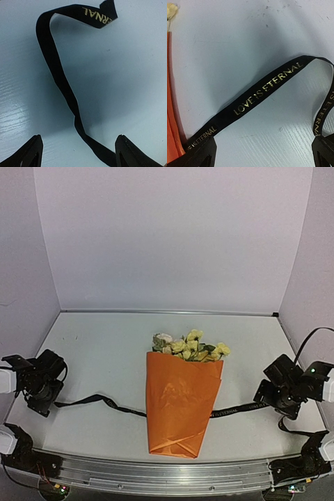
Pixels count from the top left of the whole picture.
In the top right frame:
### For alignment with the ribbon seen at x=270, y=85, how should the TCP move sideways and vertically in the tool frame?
6 mm right, then 15 mm up

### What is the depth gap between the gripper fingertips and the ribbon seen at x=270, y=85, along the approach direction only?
79 mm

